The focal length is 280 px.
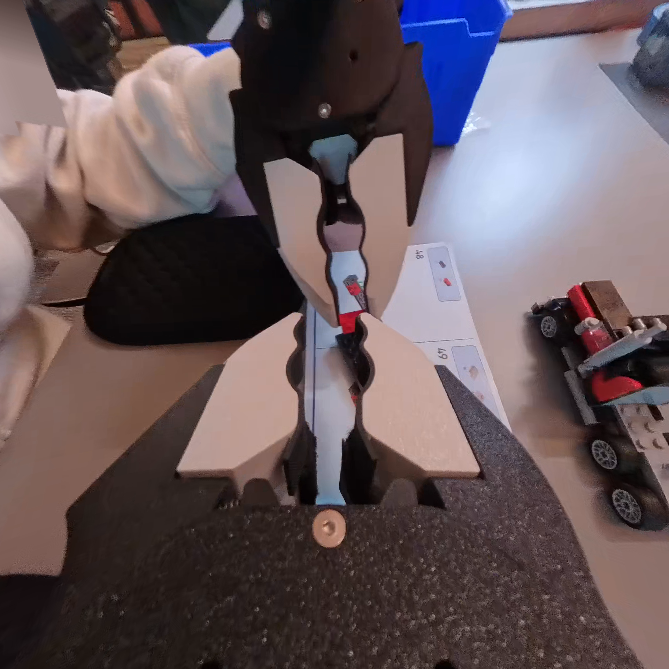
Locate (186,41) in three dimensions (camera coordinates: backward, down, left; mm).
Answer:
(-727, -758, 382)

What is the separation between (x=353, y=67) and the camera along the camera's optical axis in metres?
0.120

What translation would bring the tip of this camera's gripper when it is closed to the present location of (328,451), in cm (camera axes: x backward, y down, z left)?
(-3.0, 8.1, 0.2)

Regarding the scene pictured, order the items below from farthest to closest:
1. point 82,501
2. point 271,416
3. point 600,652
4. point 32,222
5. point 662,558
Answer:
point 32,222
point 82,501
point 662,558
point 271,416
point 600,652

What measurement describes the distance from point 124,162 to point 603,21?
0.687m

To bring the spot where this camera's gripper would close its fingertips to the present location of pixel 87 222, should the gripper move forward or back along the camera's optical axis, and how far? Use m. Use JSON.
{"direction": "forward", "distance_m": 0.130}

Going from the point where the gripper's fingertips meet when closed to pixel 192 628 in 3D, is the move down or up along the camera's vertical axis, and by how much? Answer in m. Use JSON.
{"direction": "down", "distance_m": 0.049}

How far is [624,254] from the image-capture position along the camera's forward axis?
0.228m

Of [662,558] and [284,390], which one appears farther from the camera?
[662,558]

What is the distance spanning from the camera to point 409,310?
0.220 meters

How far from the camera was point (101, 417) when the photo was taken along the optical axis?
19.9cm

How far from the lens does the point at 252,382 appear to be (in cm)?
8.7

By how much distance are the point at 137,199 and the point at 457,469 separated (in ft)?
1.030

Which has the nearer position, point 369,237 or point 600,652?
point 600,652

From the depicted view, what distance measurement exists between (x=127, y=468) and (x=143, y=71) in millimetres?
279

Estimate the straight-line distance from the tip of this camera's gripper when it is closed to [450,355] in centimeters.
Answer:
10.3

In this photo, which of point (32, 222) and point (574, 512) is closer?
point (574, 512)

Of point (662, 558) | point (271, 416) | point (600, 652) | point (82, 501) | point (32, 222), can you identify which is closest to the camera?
point (600, 652)

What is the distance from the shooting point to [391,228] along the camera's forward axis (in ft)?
0.458

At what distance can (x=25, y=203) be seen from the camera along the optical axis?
0.229m

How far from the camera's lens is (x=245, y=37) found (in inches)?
4.79

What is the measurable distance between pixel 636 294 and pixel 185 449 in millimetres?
303

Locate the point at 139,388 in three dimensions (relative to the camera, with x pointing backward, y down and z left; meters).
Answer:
(-0.207, 0.040, 0.144)

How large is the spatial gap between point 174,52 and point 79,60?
2316 millimetres

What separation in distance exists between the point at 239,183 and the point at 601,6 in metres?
0.586

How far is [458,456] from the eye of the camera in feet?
0.219

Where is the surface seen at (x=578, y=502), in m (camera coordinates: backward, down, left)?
(-0.152, 0.091, -0.133)
